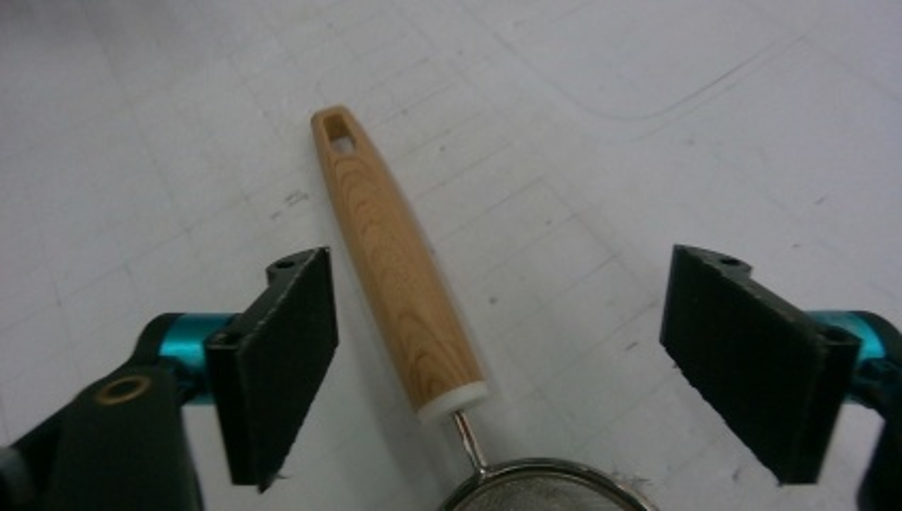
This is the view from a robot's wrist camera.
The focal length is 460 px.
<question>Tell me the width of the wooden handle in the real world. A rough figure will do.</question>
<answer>22 mm.</answer>
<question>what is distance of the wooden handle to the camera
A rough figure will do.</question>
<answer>126 mm.</answer>
